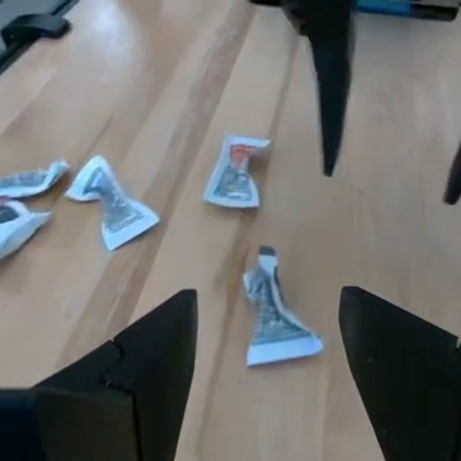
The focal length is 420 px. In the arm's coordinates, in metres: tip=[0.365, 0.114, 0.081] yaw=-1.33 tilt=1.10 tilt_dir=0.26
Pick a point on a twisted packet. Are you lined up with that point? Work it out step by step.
Twisted packet: at (270, 316)
Going straight down, the gripper lands at: (262, 412)
Gap right in the picture ≈ 0.006 m
Gap up in the picture ≈ 0.042 m
Picture right, in the arm's axes = (cos(yaw), sin(yaw)) = (cos(-1.33), sin(-1.33)) = (0.238, -0.971)
Picture up, in the arm's axes = (-sin(yaw), cos(yaw)) = (0.971, 0.238)
Move = gap right × picture right + gap up × picture up = 0.006 × (0.238, -0.971) + 0.042 × (0.971, 0.238) = (0.042, 0.004) m
Goal = tip + move = (0.365, 0.114) + (0.042, 0.004) = (0.407, 0.118) m
Distance to move = √(0.042² + 0.004²) = 0.042 m
Lined up (within 0.02 m)? 0.042 ≥ 0.02, so no
